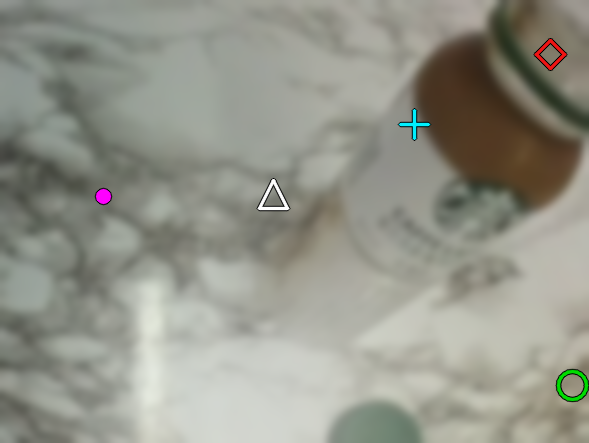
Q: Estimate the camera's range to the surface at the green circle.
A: ~11.4 in
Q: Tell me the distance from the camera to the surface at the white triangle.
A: ~10.7 in
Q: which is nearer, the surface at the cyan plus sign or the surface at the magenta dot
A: the surface at the cyan plus sign
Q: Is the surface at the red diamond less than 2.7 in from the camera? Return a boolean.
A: false
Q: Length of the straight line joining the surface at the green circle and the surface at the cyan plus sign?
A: ~8.8 in
